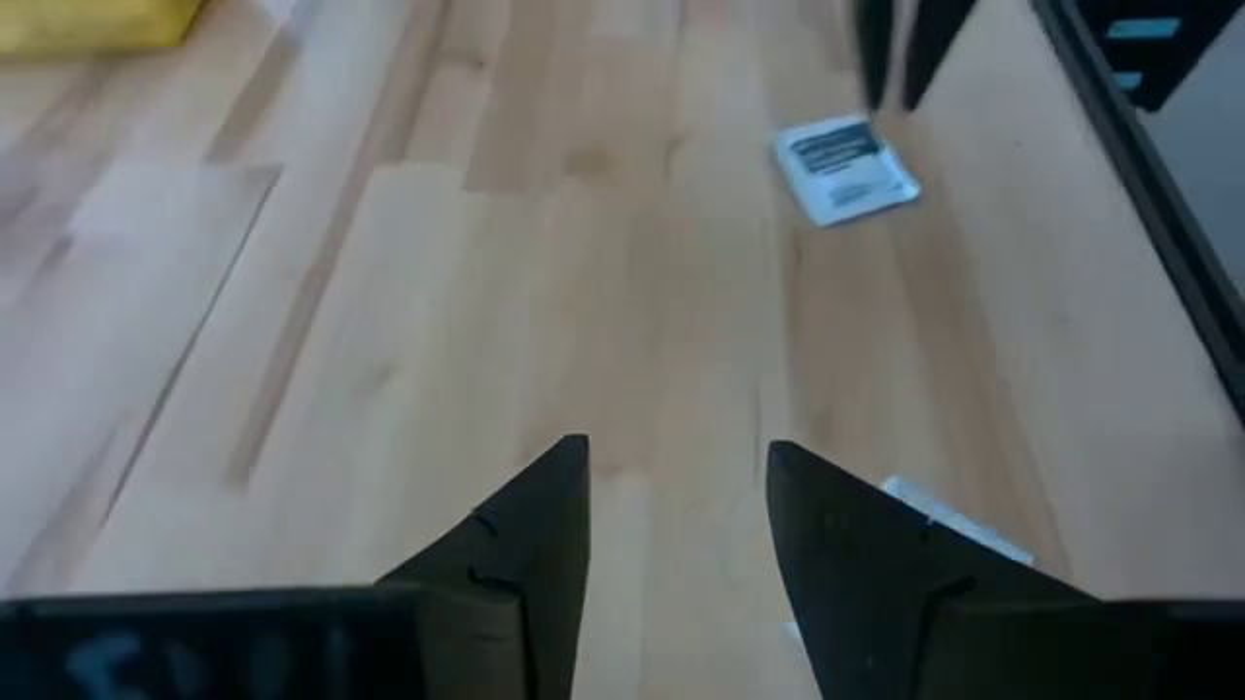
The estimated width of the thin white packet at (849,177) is 1.8 inches.
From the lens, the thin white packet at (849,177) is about 10.3 inches away.
